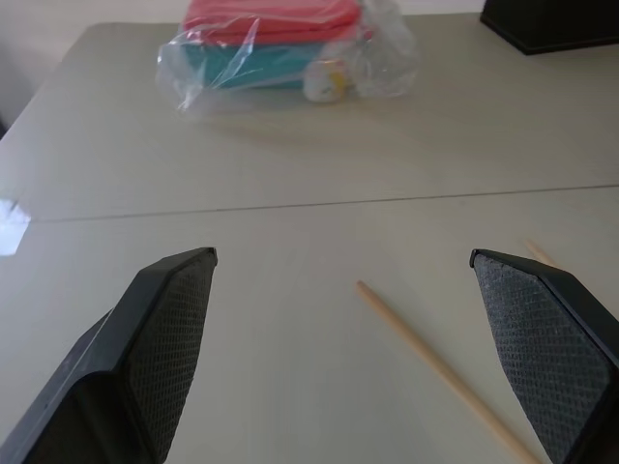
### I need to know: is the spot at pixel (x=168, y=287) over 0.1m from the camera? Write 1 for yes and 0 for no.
0

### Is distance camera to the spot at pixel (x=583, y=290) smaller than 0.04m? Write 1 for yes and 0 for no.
0

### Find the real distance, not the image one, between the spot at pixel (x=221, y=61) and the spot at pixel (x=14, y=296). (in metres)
Approximately 0.273m

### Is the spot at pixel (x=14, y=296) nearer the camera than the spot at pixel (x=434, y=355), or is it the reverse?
The spot at pixel (x=434, y=355)

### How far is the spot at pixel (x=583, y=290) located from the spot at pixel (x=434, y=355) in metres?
Approximately 0.158m

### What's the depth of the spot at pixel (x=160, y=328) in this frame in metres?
Approximately 0.067m

